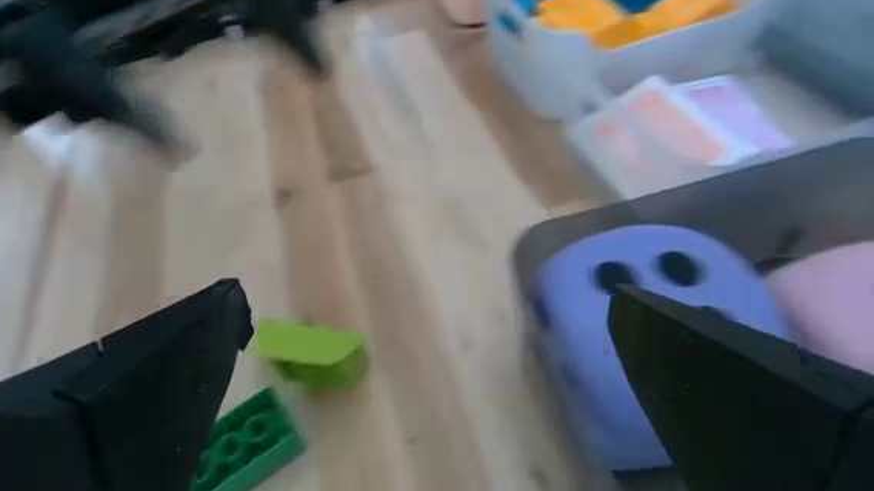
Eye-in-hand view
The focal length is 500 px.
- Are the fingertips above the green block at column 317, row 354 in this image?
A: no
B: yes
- B
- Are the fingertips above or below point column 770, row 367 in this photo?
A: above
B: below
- A
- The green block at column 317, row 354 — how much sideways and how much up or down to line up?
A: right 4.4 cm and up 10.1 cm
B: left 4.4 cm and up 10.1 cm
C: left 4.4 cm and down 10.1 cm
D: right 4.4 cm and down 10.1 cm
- C
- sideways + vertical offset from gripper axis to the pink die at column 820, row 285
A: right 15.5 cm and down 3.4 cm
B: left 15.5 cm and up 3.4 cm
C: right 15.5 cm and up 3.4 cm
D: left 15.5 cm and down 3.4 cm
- A
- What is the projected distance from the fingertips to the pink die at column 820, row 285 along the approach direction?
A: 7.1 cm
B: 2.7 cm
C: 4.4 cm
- A
